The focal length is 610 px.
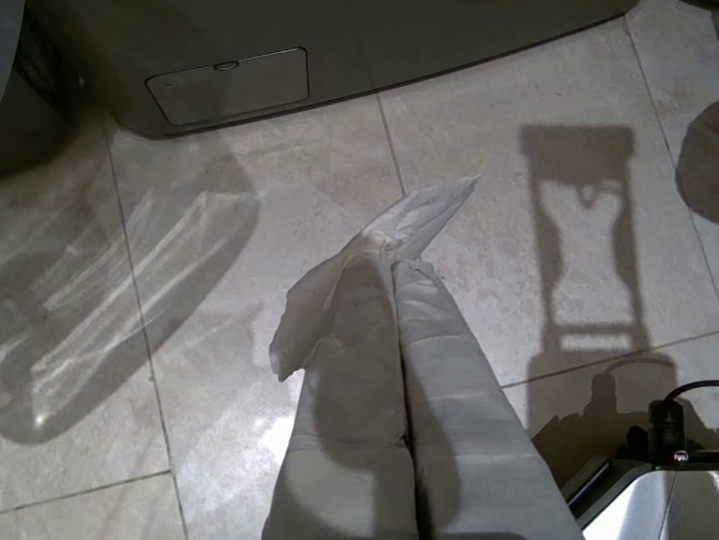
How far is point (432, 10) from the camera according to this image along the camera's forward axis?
24.90 inches

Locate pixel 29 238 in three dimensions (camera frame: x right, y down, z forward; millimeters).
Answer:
(-401, -38, 713)

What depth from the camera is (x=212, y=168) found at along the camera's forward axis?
0.745 metres

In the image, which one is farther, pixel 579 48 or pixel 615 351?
pixel 579 48

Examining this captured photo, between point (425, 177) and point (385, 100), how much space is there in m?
0.112

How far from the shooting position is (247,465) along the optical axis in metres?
0.676

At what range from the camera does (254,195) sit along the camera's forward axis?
29.18 inches

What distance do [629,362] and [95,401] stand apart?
0.632m

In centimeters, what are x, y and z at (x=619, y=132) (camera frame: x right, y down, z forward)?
(32.8, -17.3, 78.3)

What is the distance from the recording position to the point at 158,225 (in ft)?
2.384

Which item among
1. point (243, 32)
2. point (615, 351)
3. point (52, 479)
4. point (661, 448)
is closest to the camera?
point (661, 448)

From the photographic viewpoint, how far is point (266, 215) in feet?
2.419

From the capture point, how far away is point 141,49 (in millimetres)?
554

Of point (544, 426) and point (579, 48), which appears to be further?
point (579, 48)

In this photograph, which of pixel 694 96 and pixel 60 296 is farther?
pixel 694 96

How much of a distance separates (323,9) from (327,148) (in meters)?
0.206

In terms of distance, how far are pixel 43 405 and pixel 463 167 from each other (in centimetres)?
58.1

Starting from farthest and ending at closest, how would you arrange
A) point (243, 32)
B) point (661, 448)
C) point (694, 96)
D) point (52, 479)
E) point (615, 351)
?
point (694, 96)
point (615, 351)
point (52, 479)
point (243, 32)
point (661, 448)

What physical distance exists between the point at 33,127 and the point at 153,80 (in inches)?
6.63

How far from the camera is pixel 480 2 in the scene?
64.7cm

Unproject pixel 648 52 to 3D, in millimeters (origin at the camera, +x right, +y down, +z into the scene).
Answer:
(373, -281, 807)

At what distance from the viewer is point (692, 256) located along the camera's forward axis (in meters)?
0.754

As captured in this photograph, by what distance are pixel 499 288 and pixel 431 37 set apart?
0.974 feet
